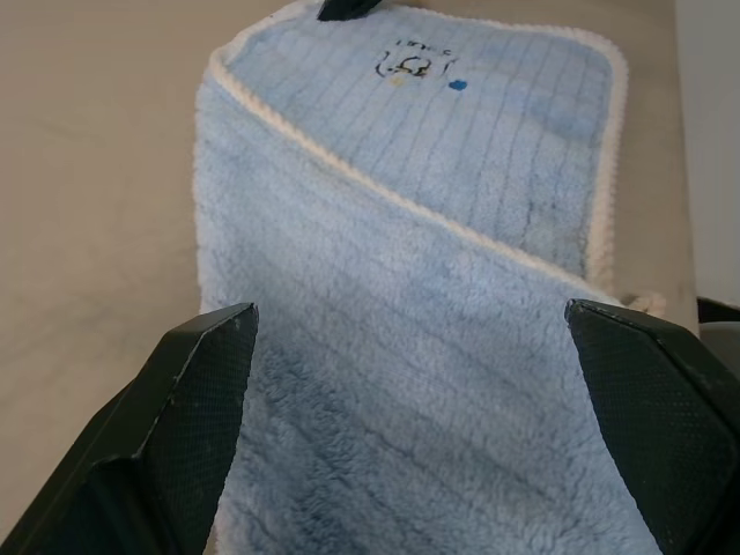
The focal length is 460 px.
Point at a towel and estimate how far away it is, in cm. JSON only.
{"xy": [386, 199], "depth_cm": 17.0}
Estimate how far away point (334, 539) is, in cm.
10.4
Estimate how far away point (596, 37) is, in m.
0.289
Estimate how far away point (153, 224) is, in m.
0.174
